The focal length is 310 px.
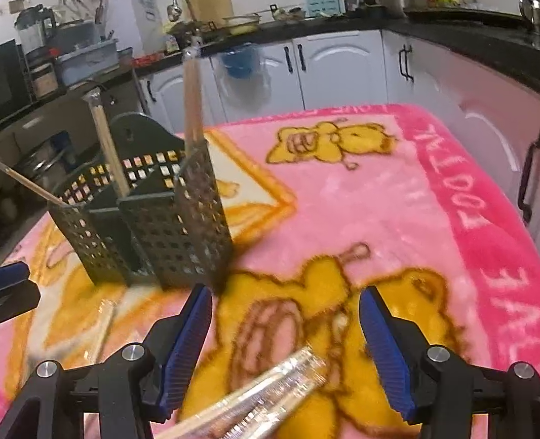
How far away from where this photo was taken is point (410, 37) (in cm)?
75.0

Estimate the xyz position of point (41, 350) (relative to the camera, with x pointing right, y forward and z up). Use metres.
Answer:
(-0.255, 0.253, -0.144)

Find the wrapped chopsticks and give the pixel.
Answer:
[246,403]

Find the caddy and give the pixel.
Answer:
(157, 222)

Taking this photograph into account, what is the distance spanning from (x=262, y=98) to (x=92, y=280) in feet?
4.325

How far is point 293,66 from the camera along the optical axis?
4.339ft

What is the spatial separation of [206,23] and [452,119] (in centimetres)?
170.6

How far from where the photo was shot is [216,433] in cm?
17.3

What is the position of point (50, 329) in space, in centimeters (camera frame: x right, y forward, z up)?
(-25.4, 27.7, -12.7)

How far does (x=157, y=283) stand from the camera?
0.304m

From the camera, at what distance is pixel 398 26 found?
0.795 m

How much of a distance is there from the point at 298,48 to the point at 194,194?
4.210 feet

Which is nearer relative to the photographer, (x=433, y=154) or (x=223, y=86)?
(x=433, y=154)

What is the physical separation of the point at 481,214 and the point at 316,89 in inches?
49.45

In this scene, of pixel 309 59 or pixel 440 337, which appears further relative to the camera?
pixel 309 59

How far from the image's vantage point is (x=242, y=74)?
52.05 inches

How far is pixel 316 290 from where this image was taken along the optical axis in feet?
0.852

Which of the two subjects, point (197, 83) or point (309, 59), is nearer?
point (197, 83)

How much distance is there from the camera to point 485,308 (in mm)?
197
